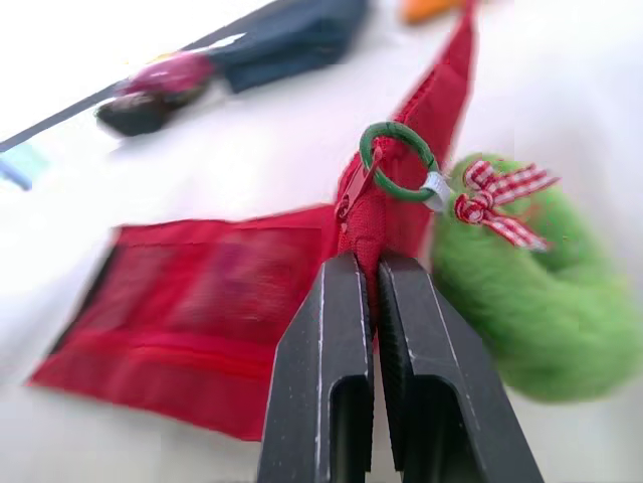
**Find the distance between the checked bow located at 487,199 and the camera. Reply in plain English.**
Seen from the camera, the checked bow located at 487,199 lies at a depth of 105 millimetres.

**Along the viewing direction, how far away is the surface at 153,228? Reply in plain English.**
As far as I can tell, the surface at 153,228 is 407 millimetres from the camera.

**Which is closer to the camera if you compare the surface at 460,50 and the surface at 274,237? Reply in plain English.**
Checking the surface at 460,50 against the surface at 274,237, the one with less depth is the surface at 460,50.

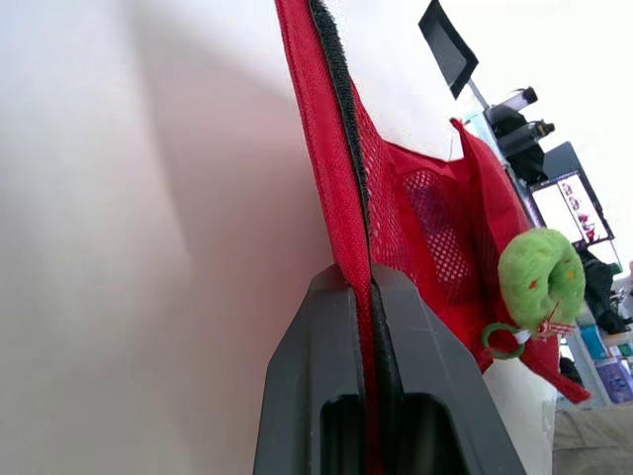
**Find the distance between the red hem located at 326,178 and the camera. Reply in plain English.**
Seen from the camera, the red hem located at 326,178 lies at a depth of 82 millimetres.

**Along the viewing direction, how far away is the surface at 68,370? Reply in plain English.**
As far as I can tell, the surface at 68,370 is 83 millimetres from the camera.

**Which is closer to the camera if you compare the surface at 133,293 and the surface at 31,335? Reply in plain English.**
Checking the surface at 133,293 against the surface at 31,335, the one with less depth is the surface at 31,335.

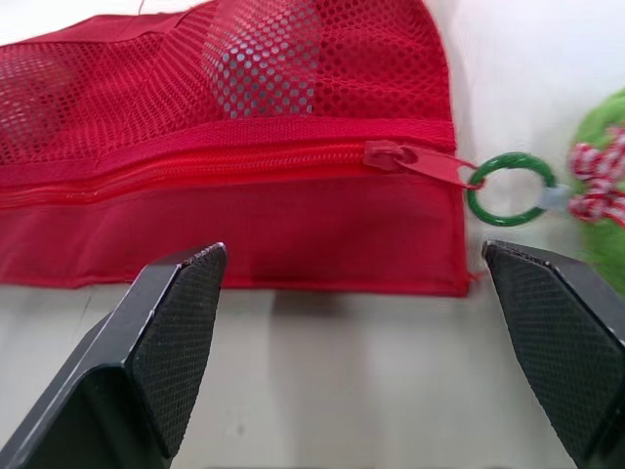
**Find the distance between the zip slider located at 410,159 and the camera. Reply in plain English.**
Seen from the camera, the zip slider located at 410,159 lies at a depth of 100 millimetres.

**Along the viewing direction, how far away is the surface at 343,322? Reply in plain English.**
As far as I can tell, the surface at 343,322 is 106 millimetres from the camera.

**Which is closer to the camera if you compare the surface at 365,84 and the surface at 21,199? Reply in plain English.**
Checking the surface at 365,84 against the surface at 21,199, the one with less depth is the surface at 365,84.

